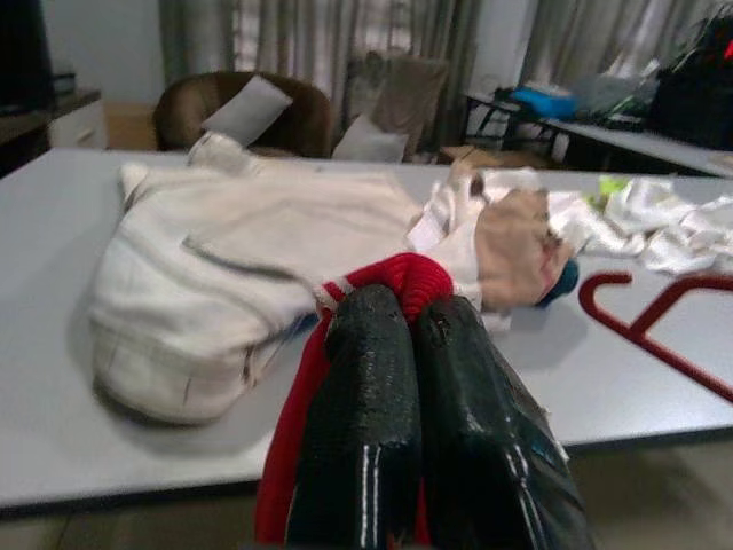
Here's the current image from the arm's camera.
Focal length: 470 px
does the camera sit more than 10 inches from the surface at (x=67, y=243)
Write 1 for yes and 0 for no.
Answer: 1
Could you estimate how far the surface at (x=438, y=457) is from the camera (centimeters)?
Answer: roughly 6.1 centimeters
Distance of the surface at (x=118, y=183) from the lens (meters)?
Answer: roughly 0.605 meters
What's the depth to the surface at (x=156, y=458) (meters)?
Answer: roughly 0.257 meters
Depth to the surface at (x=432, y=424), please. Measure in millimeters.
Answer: roughly 63 millimeters
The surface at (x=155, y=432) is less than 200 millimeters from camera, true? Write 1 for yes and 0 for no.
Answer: 0
